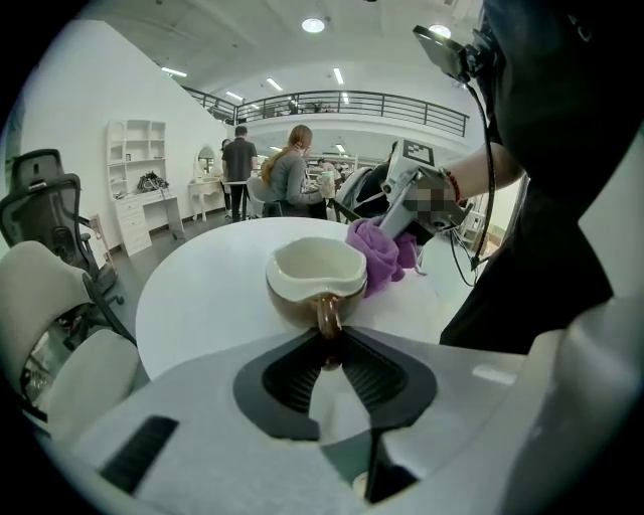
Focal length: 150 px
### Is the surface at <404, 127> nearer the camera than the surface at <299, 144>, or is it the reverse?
the surface at <299, 144>

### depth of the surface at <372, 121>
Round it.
roughly 325 cm

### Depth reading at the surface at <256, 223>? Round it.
roughly 39 cm

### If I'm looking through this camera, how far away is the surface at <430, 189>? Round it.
roughly 17 cm

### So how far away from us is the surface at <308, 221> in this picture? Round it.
roughly 45 cm

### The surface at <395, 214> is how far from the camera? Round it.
roughly 19 cm

